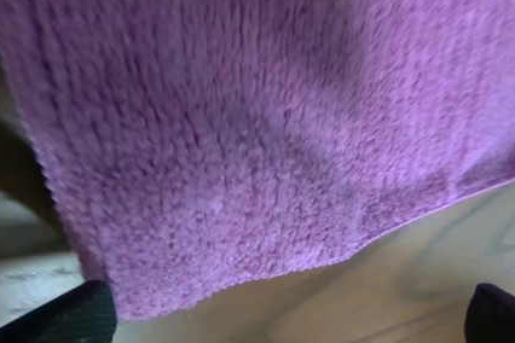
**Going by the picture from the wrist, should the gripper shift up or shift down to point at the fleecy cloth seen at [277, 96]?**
Up.

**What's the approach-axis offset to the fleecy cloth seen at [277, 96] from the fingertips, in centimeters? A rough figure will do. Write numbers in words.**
Five centimetres.

